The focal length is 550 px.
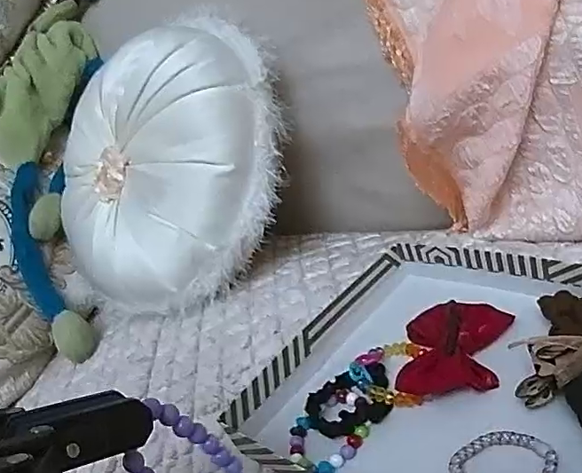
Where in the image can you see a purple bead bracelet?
[190, 469]

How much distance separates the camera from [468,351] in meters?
0.366

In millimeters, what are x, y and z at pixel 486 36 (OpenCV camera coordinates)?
(157, -184, 441)

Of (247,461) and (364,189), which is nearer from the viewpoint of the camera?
(247,461)

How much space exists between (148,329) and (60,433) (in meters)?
0.513

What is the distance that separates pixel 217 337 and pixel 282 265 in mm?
131

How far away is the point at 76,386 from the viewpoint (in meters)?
0.641

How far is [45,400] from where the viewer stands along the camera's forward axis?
0.654 meters

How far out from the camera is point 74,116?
0.765 meters

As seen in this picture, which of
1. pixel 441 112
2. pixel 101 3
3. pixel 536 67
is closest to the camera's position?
pixel 536 67

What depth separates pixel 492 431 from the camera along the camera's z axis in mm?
297

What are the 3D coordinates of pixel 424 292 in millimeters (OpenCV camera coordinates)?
(116, 48, 466)

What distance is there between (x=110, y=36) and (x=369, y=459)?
82.7cm

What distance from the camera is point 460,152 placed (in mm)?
509

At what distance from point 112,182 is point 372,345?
1.389 ft

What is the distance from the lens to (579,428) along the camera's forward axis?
27.3 centimetres

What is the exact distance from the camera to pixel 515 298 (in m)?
0.404

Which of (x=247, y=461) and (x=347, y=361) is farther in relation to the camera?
(x=347, y=361)
